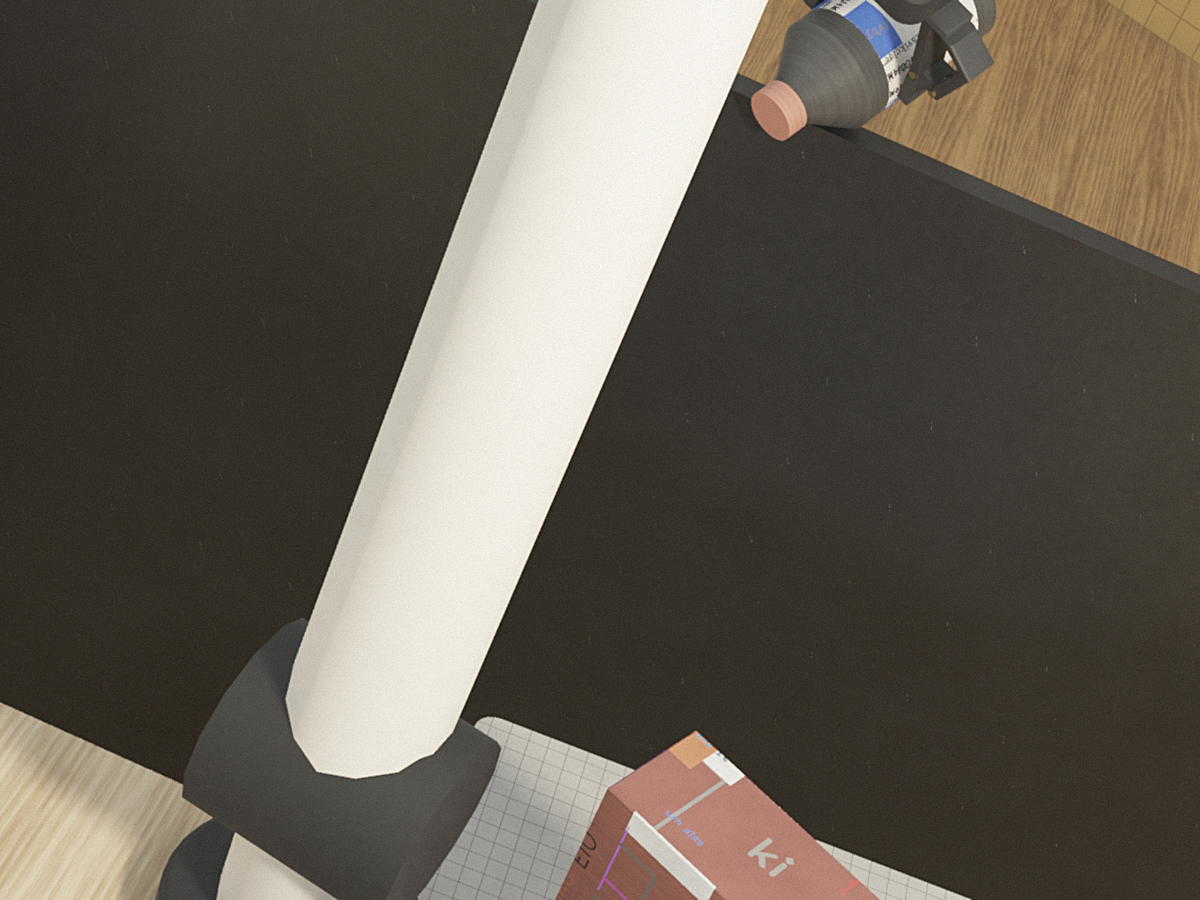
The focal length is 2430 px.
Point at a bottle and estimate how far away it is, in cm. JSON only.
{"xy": [844, 66], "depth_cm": 130.9}
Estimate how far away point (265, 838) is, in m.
1.128
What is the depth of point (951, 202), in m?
1.352
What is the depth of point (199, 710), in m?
1.758
